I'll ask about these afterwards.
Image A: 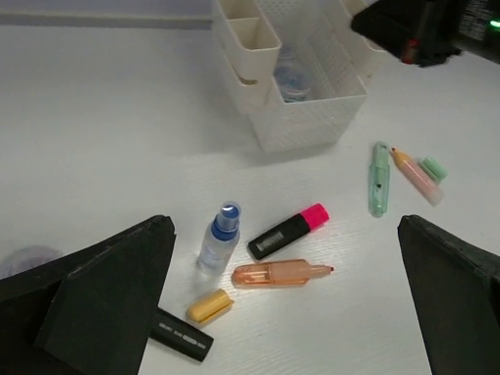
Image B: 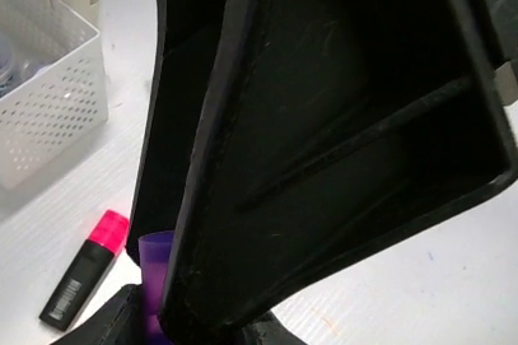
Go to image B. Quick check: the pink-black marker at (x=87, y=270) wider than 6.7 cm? No
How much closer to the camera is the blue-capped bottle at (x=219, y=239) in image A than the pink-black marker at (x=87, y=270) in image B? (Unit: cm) 5.6
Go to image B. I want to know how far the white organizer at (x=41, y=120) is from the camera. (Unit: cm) 39.2
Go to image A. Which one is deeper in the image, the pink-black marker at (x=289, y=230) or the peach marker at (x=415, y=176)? peach marker
